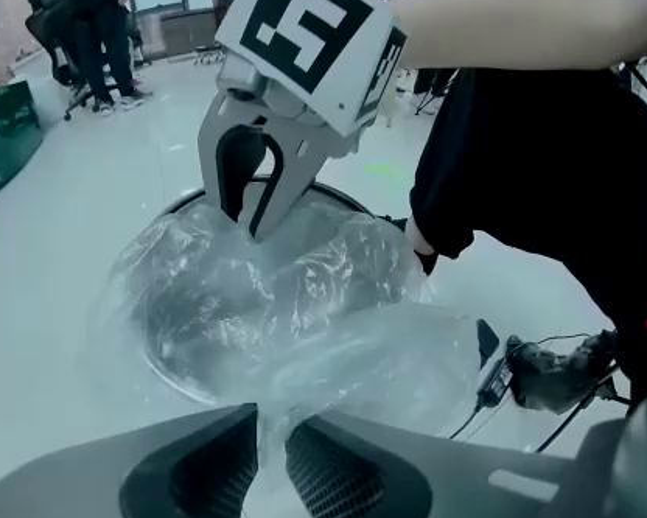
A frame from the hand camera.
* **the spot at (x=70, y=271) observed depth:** 42 cm.
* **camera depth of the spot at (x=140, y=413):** 29 cm.
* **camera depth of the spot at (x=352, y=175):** 86 cm.
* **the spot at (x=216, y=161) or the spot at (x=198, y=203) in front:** The spot at (x=216, y=161).
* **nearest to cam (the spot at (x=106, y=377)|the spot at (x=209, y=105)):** The spot at (x=106, y=377).
